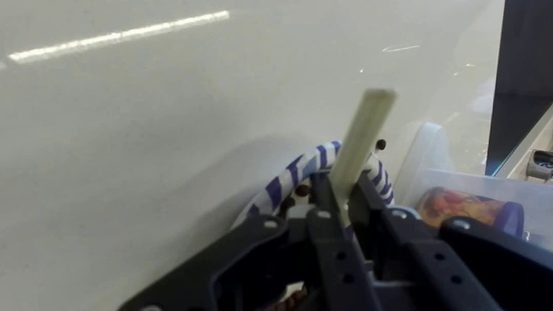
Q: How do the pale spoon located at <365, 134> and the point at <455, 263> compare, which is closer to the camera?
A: The point at <455, 263>, I think.
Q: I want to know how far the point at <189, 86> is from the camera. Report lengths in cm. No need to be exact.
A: 16 cm from the camera.
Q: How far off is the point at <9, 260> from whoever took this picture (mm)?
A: Looks like 121 mm.
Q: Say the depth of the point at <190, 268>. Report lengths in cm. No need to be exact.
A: I'd say 10 cm.
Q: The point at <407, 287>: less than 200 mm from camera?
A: yes
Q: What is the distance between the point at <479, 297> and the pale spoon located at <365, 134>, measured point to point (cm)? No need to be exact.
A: About 8 cm.
